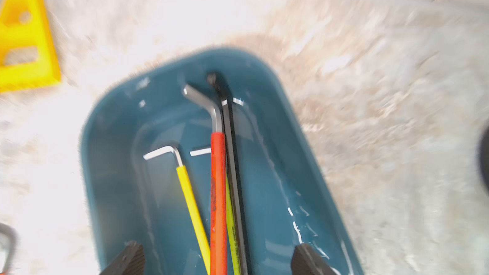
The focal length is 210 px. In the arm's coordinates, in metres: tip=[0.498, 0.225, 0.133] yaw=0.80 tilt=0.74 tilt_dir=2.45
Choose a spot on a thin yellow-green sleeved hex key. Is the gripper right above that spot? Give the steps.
Thin yellow-green sleeved hex key: pixel (233, 242)
Spot straight below the gripper: (227, 221)
Gap right in the image ≈ 0.005 m
Gap up in the image ≈ -0.018 m
Image right, in the arm's axes = (cos(yaw), sin(yaw)) = (cos(0.80), sin(0.80)) = (0.697, 0.717)
Image up, in the arm's axes = (-sin(yaw), cos(yaw)) = (-0.717, 0.697)
Move = gap right * image right + gap up * image up = 0.005 * (0.697, 0.717) + (-0.018) * (-0.717, 0.697) = (0.016, -0.009) m
Target = tip + move = (0.498, 0.225) + (0.016, -0.009) = (0.514, 0.216) m
Length of the move = sqrt(0.016^2 + (-0.009)^2) = 0.018 m
Lined up (within 0.02 m)? 0.018 < 0.02, so yes
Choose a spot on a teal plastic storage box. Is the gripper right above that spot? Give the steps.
Teal plastic storage box: pixel (99, 142)
Spot straight below the gripper: (227, 221)
Gap right in the image ≈ -0.106 m
Gap up in the image ≈ 0.060 m
Image right, in the arm's axes = (cos(yaw), sin(yaw)) = (cos(0.80), sin(0.80)) = (0.697, 0.717)
Image up, in the arm's axes = (-sin(yaw), cos(yaw)) = (-0.717, 0.697)
Move = gap right * image right + gap up * image up = -0.106 * (0.697, 0.717) + 0.060 * (-0.717, 0.697) = (-0.117, -0.034) m
Target = tip + move = (0.498, 0.225) + (-0.117, -0.034) = (0.381, 0.191) m
Length of the move = sqrt((-0.117)^2 + (-0.034)^2) = 0.122 m
Lined up (within 0.02 m)? 0.122 >= 0.02, so no
